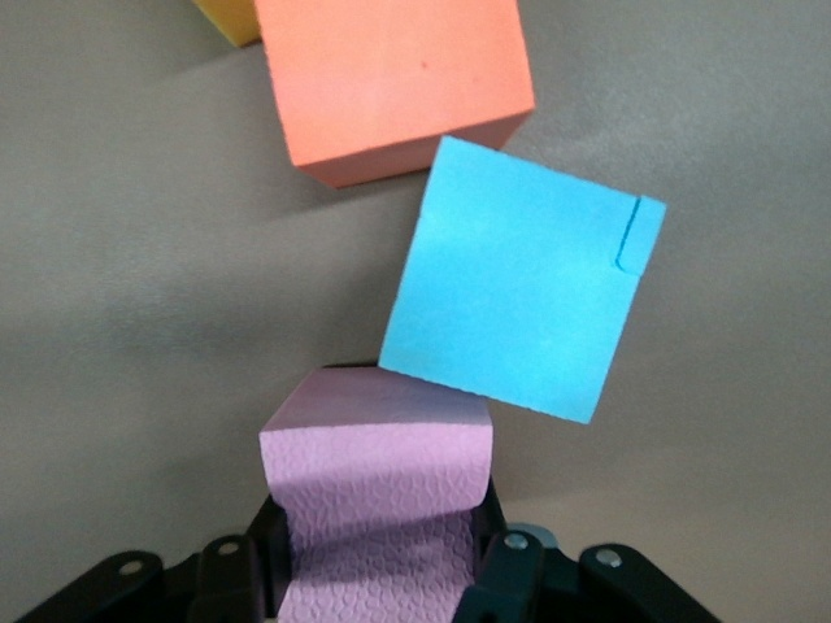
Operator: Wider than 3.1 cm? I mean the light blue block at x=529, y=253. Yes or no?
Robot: Yes.
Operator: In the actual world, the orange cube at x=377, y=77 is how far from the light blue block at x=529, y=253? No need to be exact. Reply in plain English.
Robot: Best guess: 6 cm.
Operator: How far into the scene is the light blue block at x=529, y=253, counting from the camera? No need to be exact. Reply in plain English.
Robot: Approximately 13 cm.
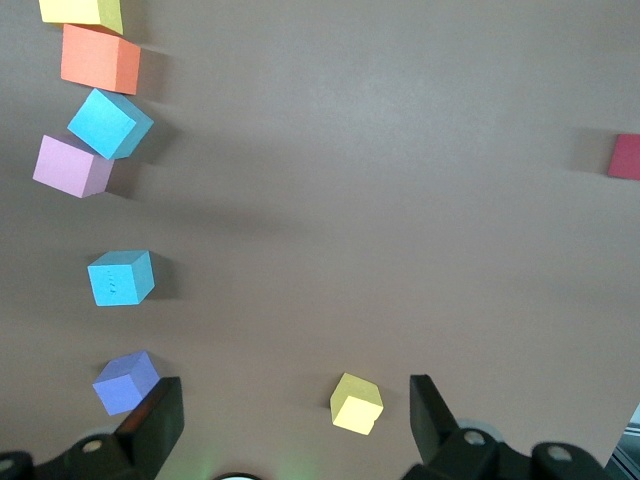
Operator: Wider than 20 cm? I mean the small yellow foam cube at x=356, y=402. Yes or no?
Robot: No.
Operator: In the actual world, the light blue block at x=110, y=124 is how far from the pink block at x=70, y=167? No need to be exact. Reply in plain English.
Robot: Best guess: 7 cm.
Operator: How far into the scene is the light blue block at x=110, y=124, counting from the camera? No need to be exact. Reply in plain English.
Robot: Approximately 46 cm.
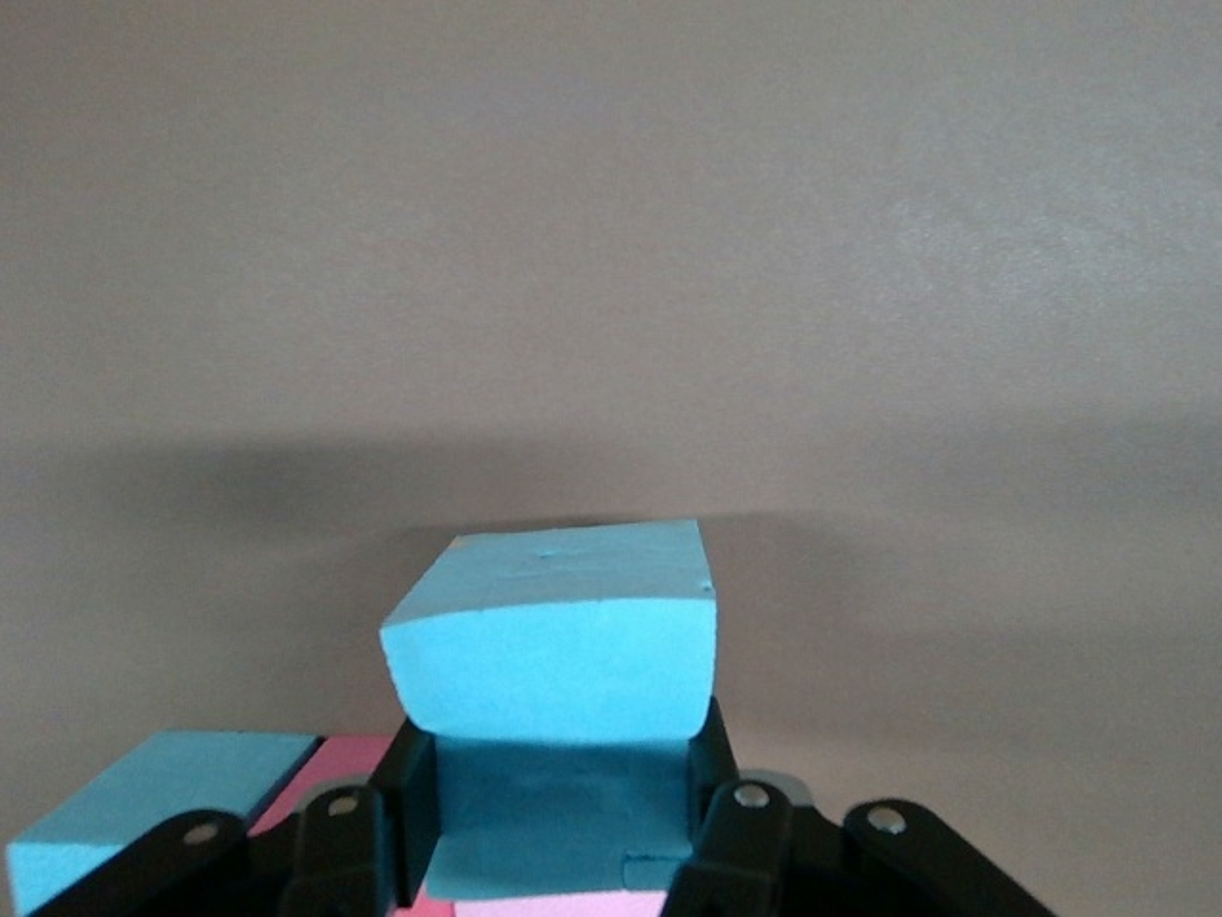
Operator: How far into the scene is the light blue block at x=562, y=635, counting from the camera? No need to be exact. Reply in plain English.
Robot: Approximately 13 cm.
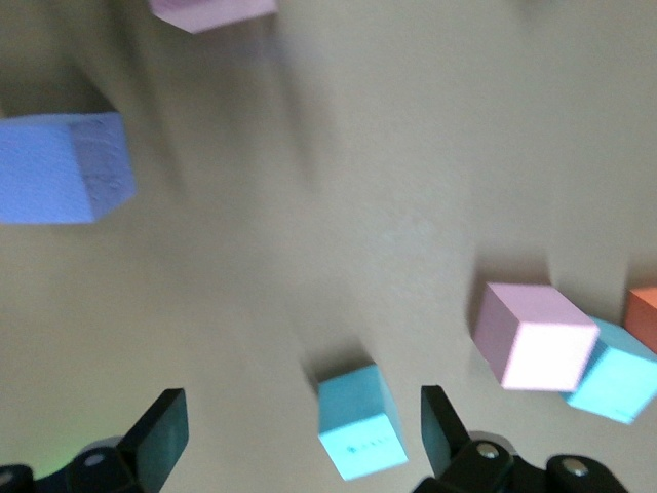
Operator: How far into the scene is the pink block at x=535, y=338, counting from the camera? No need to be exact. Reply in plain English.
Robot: Approximately 29 cm.
